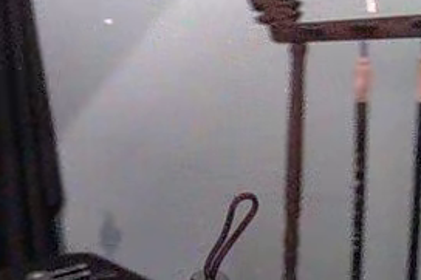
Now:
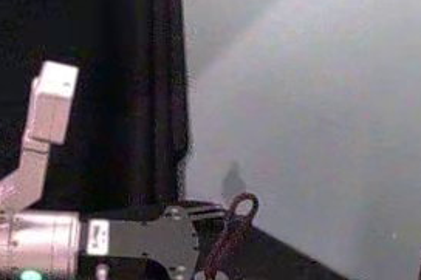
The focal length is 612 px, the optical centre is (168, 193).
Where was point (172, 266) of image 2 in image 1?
out of view
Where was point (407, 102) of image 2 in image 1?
[256, 144]
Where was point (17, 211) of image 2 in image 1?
out of view
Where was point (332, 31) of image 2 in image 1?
[182, 81]
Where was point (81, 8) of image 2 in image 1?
out of view
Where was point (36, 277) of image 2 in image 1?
out of view
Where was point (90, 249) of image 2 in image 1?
out of view
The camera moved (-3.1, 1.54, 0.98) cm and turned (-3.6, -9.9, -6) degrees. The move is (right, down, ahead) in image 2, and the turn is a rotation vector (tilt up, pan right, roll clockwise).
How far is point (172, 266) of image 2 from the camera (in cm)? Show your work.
In image 1: out of view, so can't triangulate
Depth by eye: about 47.6 cm
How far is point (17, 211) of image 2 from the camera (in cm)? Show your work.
In image 1: out of view, so can't triangulate
Depth by eye: about 46.6 cm
